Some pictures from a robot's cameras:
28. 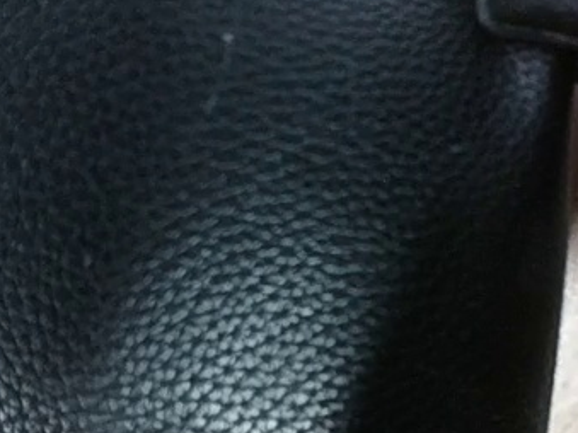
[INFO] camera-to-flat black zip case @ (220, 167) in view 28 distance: 8 cm.
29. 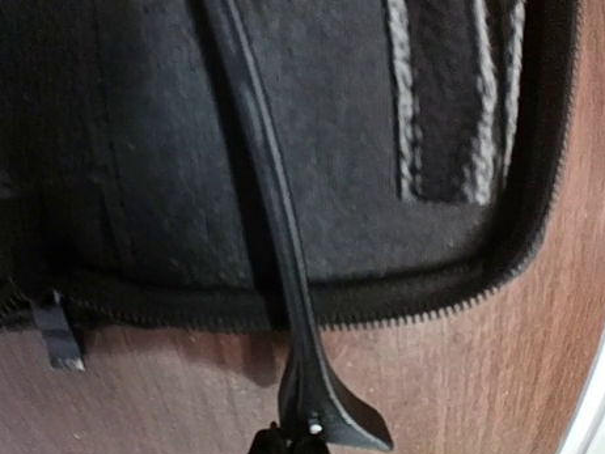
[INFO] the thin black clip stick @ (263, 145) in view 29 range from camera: 7 cm.
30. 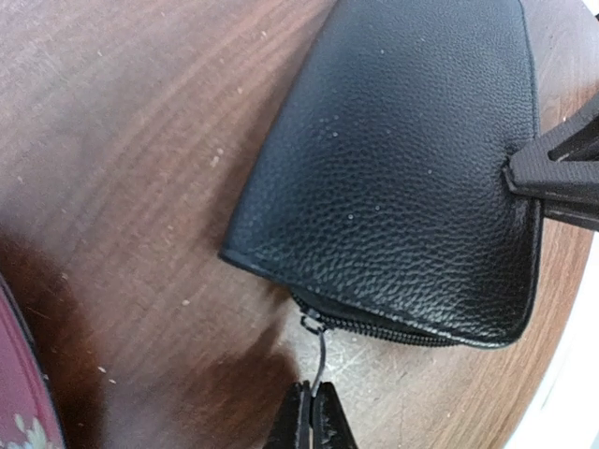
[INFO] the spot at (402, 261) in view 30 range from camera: 8 cm.
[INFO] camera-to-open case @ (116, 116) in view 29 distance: 7 cm.
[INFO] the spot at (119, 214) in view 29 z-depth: 8 cm.
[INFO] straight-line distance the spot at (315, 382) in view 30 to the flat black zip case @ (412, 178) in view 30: 8 cm.
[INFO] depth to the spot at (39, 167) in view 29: 7 cm.
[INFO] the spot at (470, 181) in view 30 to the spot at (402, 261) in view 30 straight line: 4 cm.
